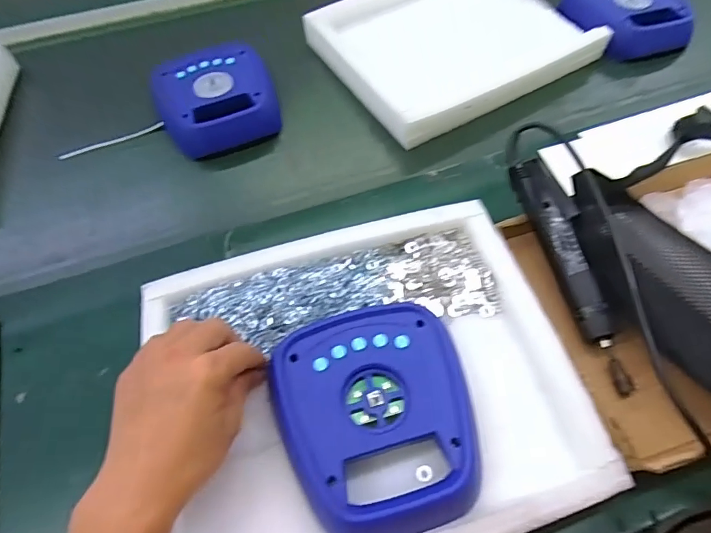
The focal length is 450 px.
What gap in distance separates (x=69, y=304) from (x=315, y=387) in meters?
0.326

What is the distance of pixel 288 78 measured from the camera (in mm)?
681

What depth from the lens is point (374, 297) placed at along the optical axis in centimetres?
44.4

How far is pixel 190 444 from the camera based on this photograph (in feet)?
0.995

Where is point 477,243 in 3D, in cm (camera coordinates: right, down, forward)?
(12.5, -2.4, 46.4)

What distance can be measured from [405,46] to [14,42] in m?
0.598

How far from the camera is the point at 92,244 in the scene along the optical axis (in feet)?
1.692

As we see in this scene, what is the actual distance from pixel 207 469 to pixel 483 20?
0.707m

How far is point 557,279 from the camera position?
454mm

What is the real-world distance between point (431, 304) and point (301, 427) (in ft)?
0.561

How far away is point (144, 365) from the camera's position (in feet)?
1.102

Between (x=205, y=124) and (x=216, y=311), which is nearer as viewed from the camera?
(x=216, y=311)

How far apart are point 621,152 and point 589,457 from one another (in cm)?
37.3

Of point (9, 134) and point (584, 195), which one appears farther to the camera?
point (9, 134)

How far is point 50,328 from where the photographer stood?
1.542 feet

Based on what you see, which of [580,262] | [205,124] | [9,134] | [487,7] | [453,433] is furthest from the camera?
[487,7]

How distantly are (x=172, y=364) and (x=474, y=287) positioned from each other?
0.283m

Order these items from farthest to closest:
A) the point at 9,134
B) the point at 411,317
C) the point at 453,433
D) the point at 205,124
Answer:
the point at 9,134, the point at 205,124, the point at 411,317, the point at 453,433

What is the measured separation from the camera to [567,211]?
0.455 metres

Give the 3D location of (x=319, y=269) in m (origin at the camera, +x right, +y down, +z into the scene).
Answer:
(-0.036, 0.003, 0.452)

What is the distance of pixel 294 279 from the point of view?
1.463 feet

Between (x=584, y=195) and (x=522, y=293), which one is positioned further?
(x=584, y=195)

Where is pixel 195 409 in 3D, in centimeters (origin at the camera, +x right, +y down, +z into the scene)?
(-10.9, 9.8, 30.9)
